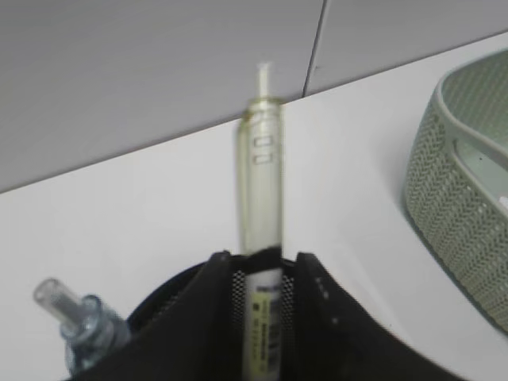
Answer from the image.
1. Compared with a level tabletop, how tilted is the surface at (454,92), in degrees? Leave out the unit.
82
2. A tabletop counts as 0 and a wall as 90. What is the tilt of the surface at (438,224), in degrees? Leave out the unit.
81
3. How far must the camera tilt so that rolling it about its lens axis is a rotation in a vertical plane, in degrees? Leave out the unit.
53
